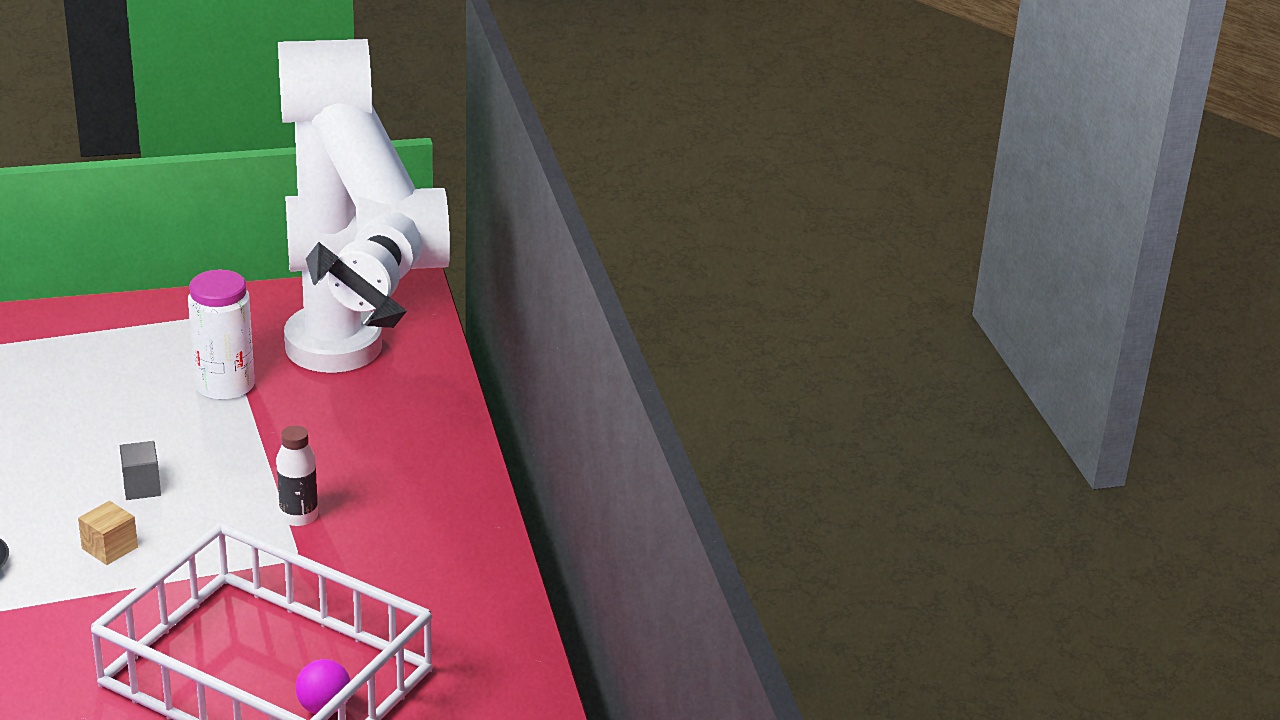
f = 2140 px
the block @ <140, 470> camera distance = 2.46 m
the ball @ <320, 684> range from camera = 2.16 m
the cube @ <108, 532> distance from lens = 2.36 m
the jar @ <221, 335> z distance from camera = 2.60 m
